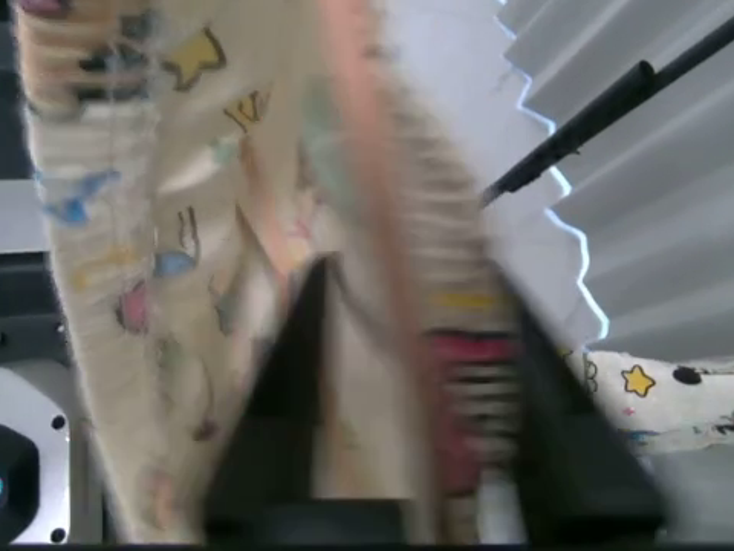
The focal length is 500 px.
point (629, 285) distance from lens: 1.30 metres
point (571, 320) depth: 1.37 metres
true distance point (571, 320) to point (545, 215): 0.31 metres
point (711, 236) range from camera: 1.12 metres
